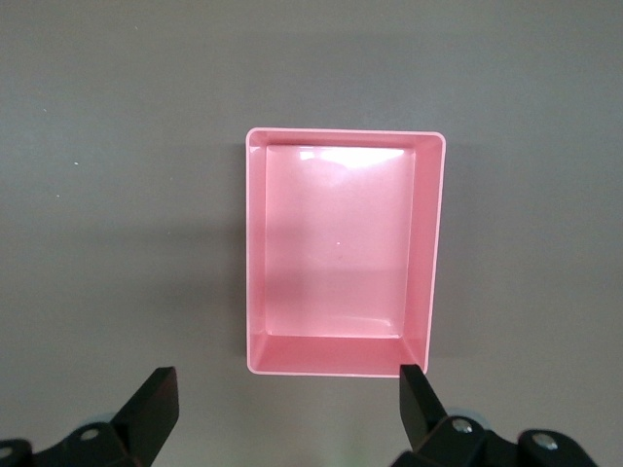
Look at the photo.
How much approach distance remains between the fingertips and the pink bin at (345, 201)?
I'd say 407 mm.
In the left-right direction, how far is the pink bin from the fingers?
From here, 61 mm to the right.
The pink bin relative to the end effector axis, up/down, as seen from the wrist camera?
63 mm up.
